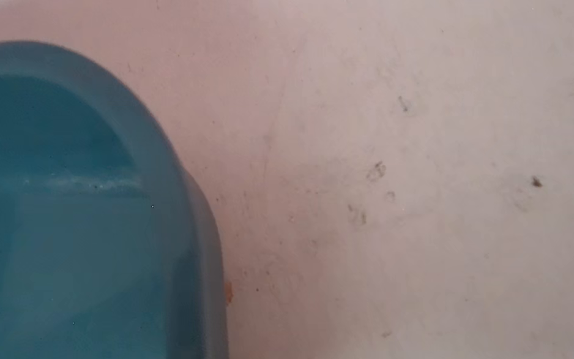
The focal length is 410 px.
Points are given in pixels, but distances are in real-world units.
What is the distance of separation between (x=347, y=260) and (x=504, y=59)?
7.3 cm

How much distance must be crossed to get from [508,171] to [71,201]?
14.1 cm

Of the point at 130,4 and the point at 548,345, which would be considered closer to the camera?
the point at 548,345

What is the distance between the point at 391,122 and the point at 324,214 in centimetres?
3.5

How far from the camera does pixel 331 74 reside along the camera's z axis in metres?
0.145

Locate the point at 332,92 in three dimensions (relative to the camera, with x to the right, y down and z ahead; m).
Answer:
(0.014, -0.027, 0.144)

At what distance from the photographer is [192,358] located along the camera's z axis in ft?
0.261

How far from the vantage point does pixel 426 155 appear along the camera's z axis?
0.140 metres

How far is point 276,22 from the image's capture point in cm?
14.9

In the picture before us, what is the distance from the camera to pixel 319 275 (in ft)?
0.460

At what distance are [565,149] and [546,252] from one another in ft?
0.089

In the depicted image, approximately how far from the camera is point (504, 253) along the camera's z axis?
13.5cm

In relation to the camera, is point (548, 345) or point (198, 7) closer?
point (548, 345)

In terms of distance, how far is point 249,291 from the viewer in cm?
14.2

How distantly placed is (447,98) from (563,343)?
0.228 feet

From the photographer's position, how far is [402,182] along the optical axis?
0.140 m

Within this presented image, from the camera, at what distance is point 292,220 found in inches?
5.61

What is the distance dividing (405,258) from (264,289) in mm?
45

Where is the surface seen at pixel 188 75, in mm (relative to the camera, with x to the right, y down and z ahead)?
(-38, -37, 151)

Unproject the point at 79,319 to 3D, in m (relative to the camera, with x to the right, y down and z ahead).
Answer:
(-0.075, 0.047, 0.136)
